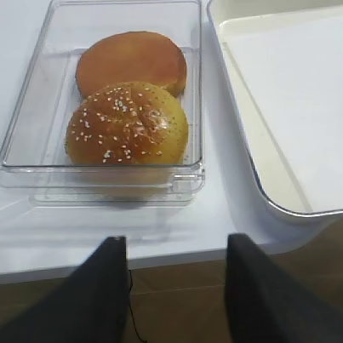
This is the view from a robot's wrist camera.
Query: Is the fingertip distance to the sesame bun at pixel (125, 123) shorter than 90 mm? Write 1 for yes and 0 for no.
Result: 0
